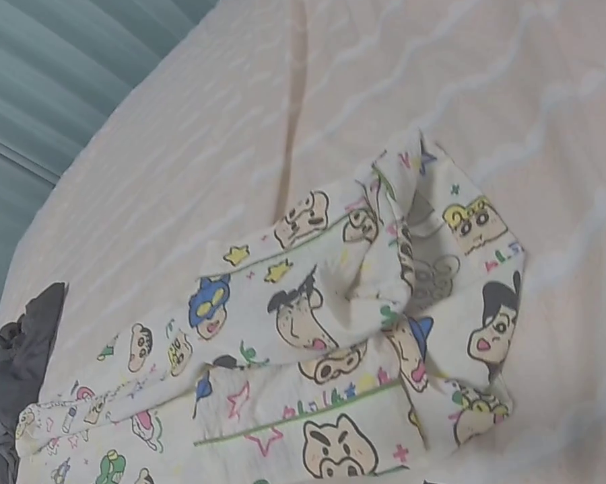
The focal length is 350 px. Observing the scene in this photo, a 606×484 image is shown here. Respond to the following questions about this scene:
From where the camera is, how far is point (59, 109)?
4.505 feet

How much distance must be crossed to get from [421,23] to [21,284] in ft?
4.059

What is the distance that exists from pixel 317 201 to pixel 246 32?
0.598m

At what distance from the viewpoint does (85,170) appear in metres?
1.004

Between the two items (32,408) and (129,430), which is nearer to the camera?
(129,430)

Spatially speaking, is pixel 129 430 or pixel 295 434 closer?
pixel 295 434

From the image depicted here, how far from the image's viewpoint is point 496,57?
262 mm

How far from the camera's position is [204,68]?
72.7 centimetres

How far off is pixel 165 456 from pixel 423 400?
219mm

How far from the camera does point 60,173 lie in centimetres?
155.7

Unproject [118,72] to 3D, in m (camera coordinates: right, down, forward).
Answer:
(-0.777, -0.787, 1.384)

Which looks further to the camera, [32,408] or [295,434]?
[32,408]

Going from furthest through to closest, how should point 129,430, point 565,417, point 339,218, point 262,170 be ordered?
point 262,170 > point 129,430 > point 339,218 > point 565,417

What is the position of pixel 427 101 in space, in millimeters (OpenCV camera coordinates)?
(105, -119, 287)

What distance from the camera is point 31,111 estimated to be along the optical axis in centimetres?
131.3

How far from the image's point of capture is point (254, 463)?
0.182 metres

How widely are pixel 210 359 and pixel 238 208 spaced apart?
18.5cm

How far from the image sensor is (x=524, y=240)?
0.625ft

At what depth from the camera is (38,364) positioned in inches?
19.22

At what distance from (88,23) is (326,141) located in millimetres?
1485

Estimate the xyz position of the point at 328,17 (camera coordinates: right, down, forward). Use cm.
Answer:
(4.1, -30.0, 44.1)

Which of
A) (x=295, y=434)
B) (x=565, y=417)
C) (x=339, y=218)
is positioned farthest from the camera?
(x=339, y=218)

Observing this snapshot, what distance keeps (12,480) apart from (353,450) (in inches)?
25.88
